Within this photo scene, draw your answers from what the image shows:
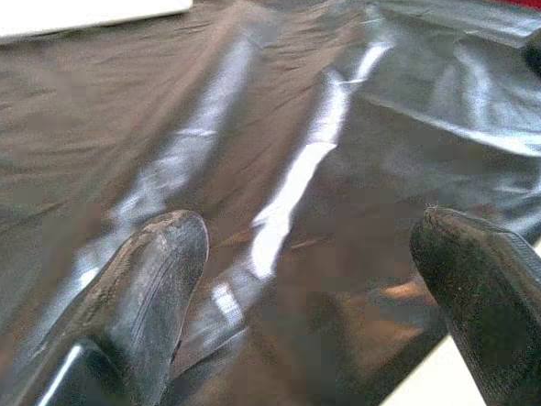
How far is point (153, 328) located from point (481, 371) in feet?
0.21

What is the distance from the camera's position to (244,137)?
0.23 meters

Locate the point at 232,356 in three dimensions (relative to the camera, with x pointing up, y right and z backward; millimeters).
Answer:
(-63, -15, -151)

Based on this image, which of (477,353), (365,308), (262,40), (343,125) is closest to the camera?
(477,353)

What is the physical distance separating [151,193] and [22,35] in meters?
0.23

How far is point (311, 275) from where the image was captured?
0.563 ft

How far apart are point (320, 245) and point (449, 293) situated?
0.10 m

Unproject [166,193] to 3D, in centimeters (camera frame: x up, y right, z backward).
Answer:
(0.5, -5.4, -19.5)

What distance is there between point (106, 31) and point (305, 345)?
1.067ft

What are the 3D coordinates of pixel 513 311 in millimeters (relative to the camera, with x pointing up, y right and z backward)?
(-19, 42, -63)

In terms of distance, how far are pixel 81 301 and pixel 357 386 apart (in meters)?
0.12

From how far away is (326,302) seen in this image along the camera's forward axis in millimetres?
165

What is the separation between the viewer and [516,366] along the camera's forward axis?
2.47 inches

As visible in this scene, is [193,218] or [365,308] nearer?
[193,218]

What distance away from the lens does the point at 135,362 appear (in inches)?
2.51

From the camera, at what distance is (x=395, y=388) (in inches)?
5.51

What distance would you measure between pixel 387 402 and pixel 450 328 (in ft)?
0.23

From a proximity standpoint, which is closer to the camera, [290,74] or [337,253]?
[337,253]

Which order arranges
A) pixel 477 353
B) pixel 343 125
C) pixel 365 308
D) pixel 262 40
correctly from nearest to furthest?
pixel 477 353
pixel 365 308
pixel 343 125
pixel 262 40

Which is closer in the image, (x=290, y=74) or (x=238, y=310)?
(x=238, y=310)

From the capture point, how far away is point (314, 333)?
0.16m

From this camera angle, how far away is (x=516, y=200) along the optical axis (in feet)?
0.64

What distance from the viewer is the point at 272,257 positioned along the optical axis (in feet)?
0.58
